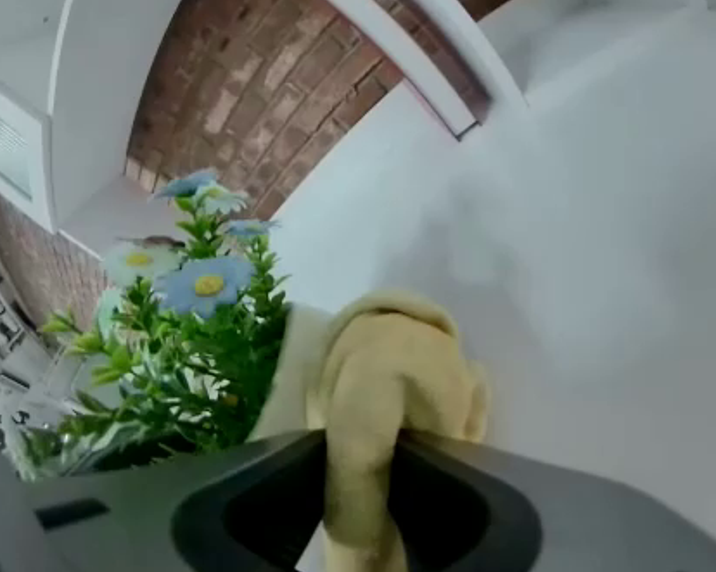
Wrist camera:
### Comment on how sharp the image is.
The image is somewhat soft and blurry, especially around the gripper and what it holds.

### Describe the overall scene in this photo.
A dark gripper holds a bunched, pale yellow cloth in front of a smooth white surface. To the left is a leafy green plant with blue and white daisy-like flowers. Red-brown brickwork and white surfaces appear in the background.

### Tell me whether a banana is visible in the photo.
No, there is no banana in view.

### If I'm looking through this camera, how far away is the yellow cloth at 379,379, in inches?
3.6 in

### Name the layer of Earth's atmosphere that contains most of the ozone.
The stratosphere

